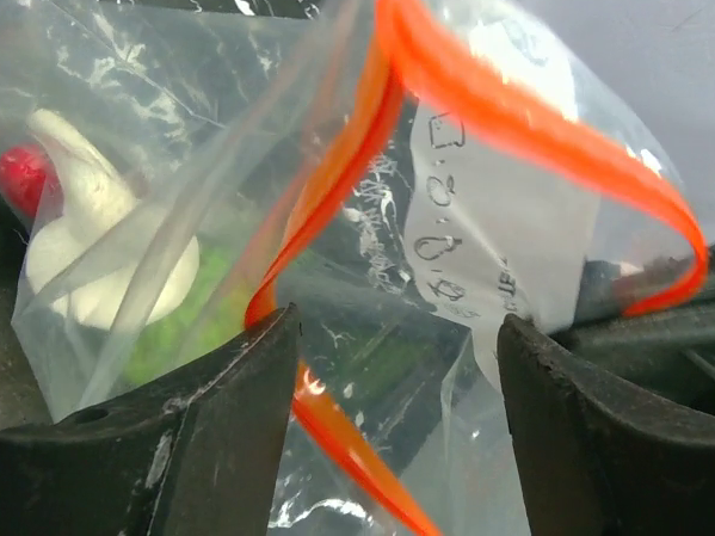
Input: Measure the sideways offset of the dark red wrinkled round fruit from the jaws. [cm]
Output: left 18.5 centimeters
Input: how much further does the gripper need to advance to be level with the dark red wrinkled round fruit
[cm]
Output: 11.0 centimeters
